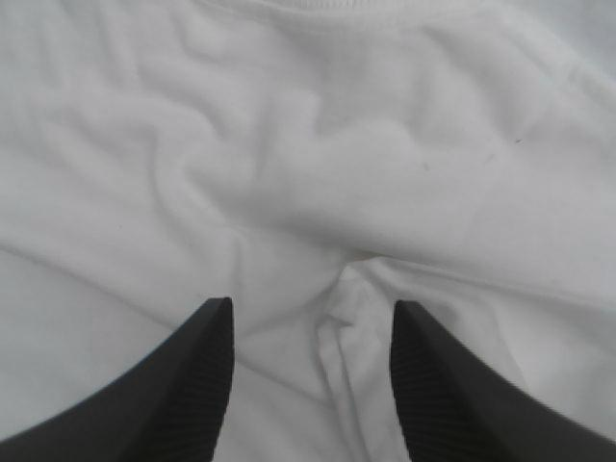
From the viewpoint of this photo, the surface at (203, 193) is 7.3 in away.
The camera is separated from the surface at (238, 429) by 8.2 in.
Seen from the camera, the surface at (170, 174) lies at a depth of 7.4 in.
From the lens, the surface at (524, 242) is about 6.0 in away.
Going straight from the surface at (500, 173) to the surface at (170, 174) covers 4.8 in.
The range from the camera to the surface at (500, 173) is 6.0 in.
